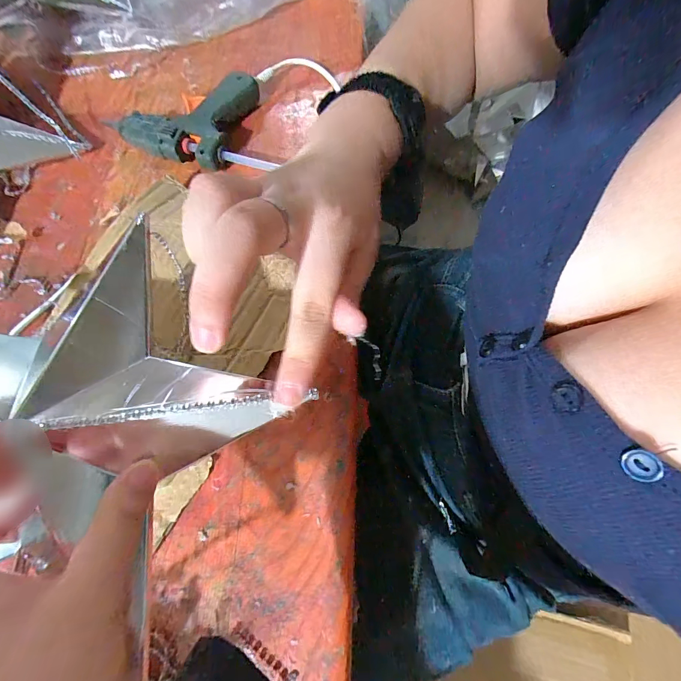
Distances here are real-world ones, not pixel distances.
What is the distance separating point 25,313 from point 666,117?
17.45 inches

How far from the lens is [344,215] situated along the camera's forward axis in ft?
0.517

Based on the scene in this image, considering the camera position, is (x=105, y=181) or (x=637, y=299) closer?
(x=637, y=299)

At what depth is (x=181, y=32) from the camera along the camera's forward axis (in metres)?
0.385

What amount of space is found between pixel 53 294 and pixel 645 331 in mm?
411

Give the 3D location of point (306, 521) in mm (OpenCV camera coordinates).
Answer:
(-24, 127, 238)

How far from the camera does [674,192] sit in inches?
5.41

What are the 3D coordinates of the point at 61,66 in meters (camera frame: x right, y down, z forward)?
(-0.317, -0.312, 0.386)

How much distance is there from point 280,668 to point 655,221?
0.315 metres

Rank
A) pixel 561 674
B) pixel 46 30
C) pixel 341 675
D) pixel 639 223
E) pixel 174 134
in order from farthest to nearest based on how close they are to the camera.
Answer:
pixel 561 674 > pixel 46 30 > pixel 174 134 > pixel 341 675 > pixel 639 223

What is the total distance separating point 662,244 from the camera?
140mm

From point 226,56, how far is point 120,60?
11.6 centimetres

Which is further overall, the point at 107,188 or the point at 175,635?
the point at 107,188

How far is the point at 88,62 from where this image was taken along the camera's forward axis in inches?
15.11

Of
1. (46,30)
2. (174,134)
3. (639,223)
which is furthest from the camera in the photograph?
(46,30)

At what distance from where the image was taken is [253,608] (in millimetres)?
224

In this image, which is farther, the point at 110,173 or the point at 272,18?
the point at 272,18

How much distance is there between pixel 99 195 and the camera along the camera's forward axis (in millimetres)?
338

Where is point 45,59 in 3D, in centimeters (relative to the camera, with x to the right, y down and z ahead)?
(-32.7, -31.1, 37.7)

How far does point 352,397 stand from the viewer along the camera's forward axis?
0.860ft

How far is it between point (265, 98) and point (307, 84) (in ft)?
0.163

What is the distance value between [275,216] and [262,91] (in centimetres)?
31.3

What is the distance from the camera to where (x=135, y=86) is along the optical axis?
1.243ft
